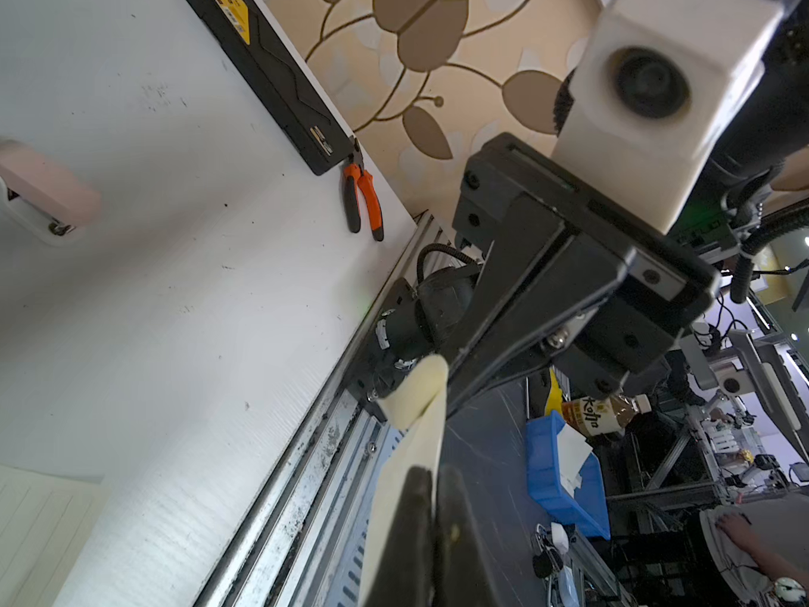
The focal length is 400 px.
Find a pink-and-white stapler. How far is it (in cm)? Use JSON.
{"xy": [30, 190], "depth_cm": 24.5}
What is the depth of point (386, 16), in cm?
62.9
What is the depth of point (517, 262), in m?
0.150
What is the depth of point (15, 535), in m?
0.204
